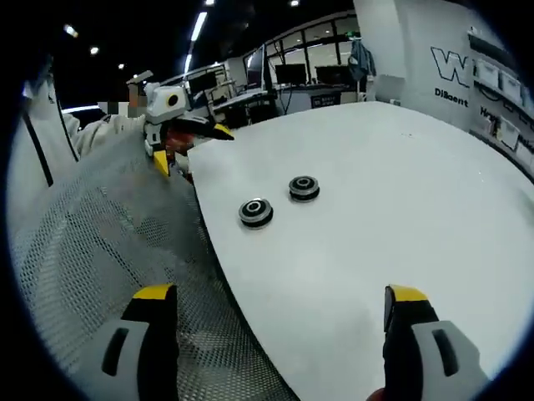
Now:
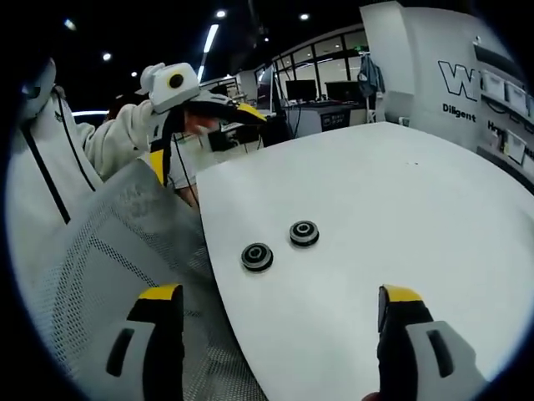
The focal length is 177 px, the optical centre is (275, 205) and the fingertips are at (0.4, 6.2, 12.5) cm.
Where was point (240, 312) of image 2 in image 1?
[238, 271]
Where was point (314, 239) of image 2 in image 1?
[314, 193]
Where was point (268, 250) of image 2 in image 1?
[267, 203]
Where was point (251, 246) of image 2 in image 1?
[249, 201]
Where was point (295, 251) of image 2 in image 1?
[295, 205]
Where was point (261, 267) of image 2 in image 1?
[260, 221]
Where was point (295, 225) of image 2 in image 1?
[295, 180]
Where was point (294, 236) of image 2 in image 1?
[294, 190]
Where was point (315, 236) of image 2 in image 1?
[316, 189]
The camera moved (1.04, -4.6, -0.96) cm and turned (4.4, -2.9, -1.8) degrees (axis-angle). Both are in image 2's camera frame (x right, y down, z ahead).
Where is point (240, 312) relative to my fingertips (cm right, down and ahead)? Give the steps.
Same point in image 1: (238, 271)
Lens distortion: too large to triangulate
Estimated depth ≈ 18.3 cm
Right of the camera ≈ -4.2 cm
Down from the camera ≈ 12.9 cm
From the fingertips = (right, down, depth) − fingertips = (-4.2, 12.9, 18.3) − (0.4, 6.2, 12.5) = (-4.6, 6.7, 5.8) cm
Between the fingers? no
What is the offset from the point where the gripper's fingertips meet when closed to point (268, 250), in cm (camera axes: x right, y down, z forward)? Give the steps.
Same point in image 1: (267, 203)
Lens distortion: small
Corrected for the turn = (267, 203) rotated by (-4.4, 2.9, 1.8) degrees = (276, 216)
Shift in y = 216 − 250 = -34 px
Pixels from centre = 216 − 205 = 11 px
Depth = (focal length × move down − pixels from centre × move ahead) ÷ shift = (177 × (-4.6) − 11 × (-0.96)) ÷ (-34) = (-814.2 − (-10.56)) ÷ (-34) = -803.64 ÷ (-34) = 23.6 cm
Right of the camera = (x − centre x) × depth ÷ focal length = (268 − 275) × 23.6 ÷ 177 = -0.9 cm
Down from the camera = (y − centre y) × depth ÷ focal length = (250 − 205) × 23.6 ÷ 177 = 6.0 cm
From the fingertips = (right, down, depth) − fingertips = (-0.9, 6.0, 23.6) − (0.4, 6.2, 12.5) = (-1.3, -0.2, 11.1) cm
Between the fingers? no
